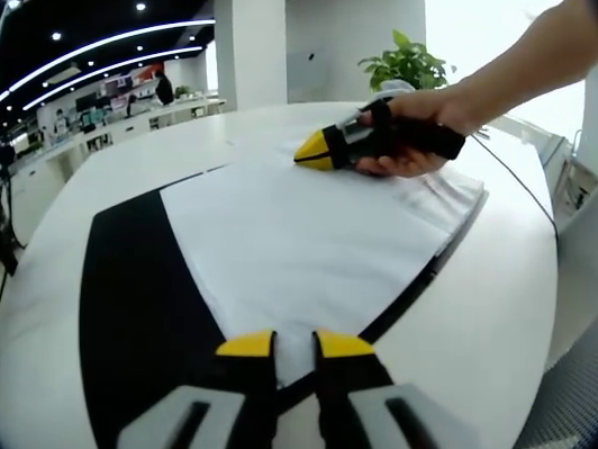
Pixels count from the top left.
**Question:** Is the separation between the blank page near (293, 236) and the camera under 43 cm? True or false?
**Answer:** true

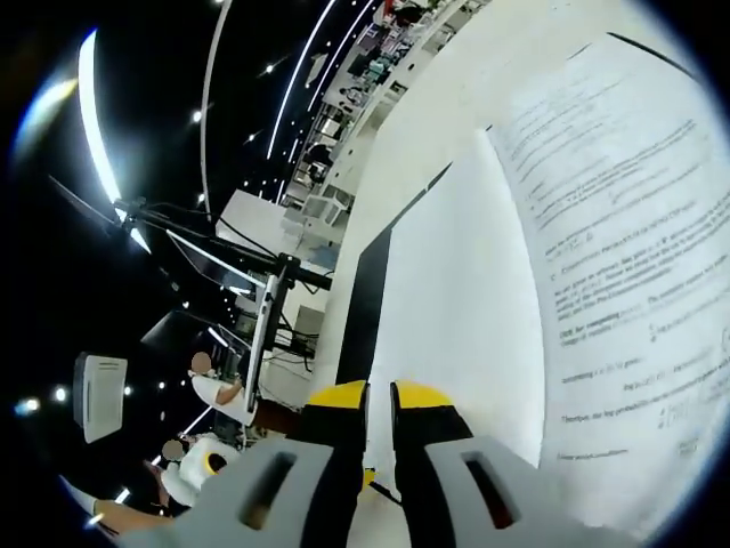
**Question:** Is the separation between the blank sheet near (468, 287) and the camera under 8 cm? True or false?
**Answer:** false

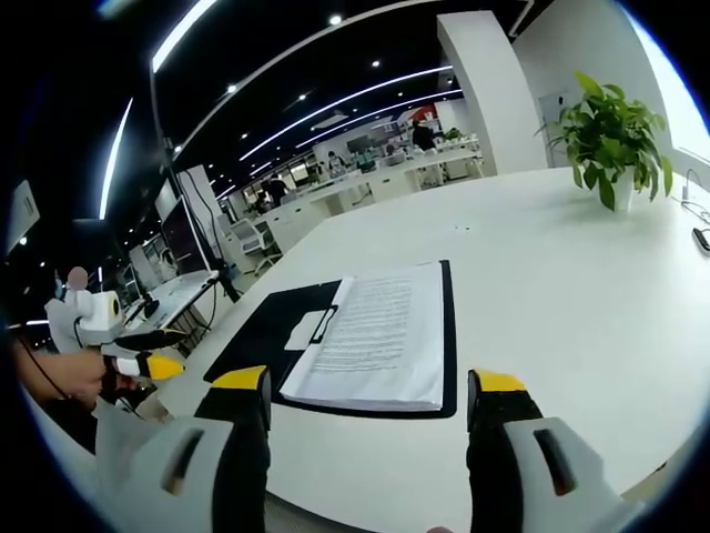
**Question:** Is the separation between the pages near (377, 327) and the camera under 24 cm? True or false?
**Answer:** false

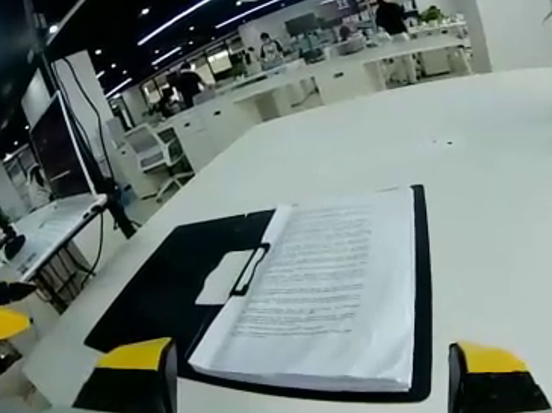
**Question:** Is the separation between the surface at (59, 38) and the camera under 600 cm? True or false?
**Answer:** true

